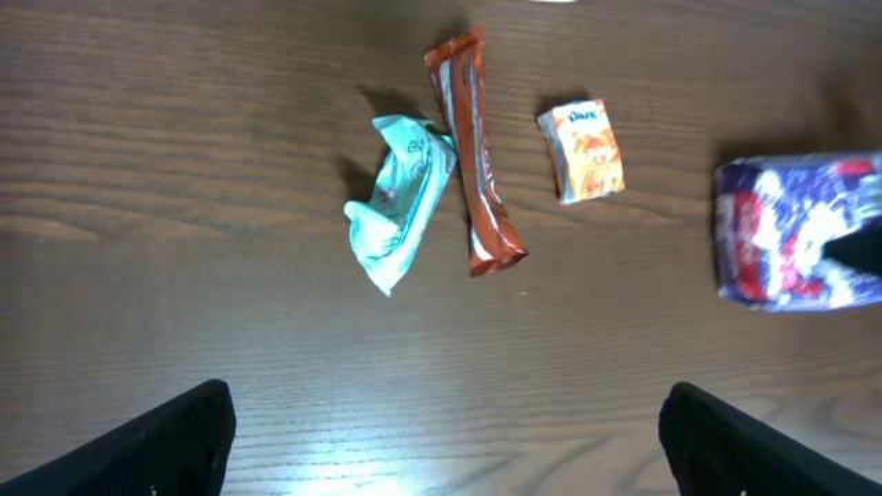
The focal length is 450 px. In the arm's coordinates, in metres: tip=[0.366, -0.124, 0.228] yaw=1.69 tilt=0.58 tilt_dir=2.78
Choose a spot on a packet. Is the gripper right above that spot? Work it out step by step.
Packet: pixel (455, 61)
Spot straight below the gripper: (346, 311)
Gap right in the image ≈ 0.069 m
Gap up in the image ≈ 0.177 m
Image right, in the arm's axes = (cos(yaw), sin(yaw)) = (cos(1.69), sin(1.69)) = (-0.119, 0.993)
Image up, in the arm's axes = (-sin(yaw), cos(yaw)) = (-0.993, -0.119)
Move = gap right × image right + gap up × image up = 0.069 × (-0.119, 0.993) + 0.177 × (-0.993, -0.119) = (-0.184, 0.047) m
New position = tip + move = (0.366, -0.124) + (-0.184, 0.047) = (0.182, -0.077) m
Length of the move = √((-0.184)² + 0.047²) = 0.190 m
Lined up (within 0.02 m)? 0.190 ≥ 0.02, so no
